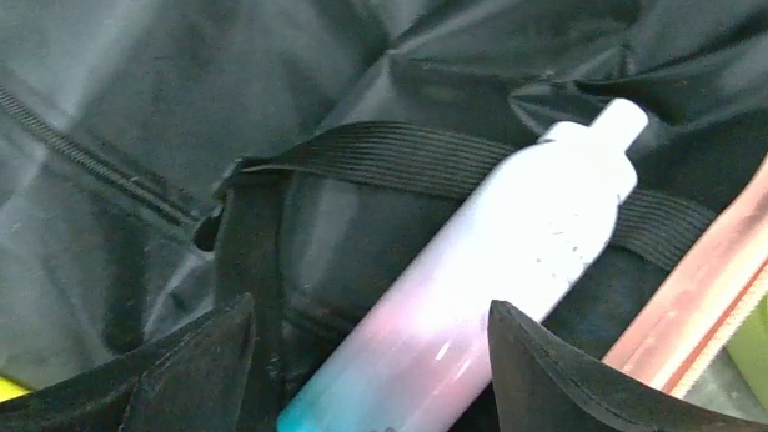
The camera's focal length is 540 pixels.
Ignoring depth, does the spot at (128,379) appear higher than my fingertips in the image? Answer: No
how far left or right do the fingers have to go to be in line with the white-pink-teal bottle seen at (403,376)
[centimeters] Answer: Right: 1.0 cm
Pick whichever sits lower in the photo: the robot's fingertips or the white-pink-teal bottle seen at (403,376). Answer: The white-pink-teal bottle seen at (403,376)
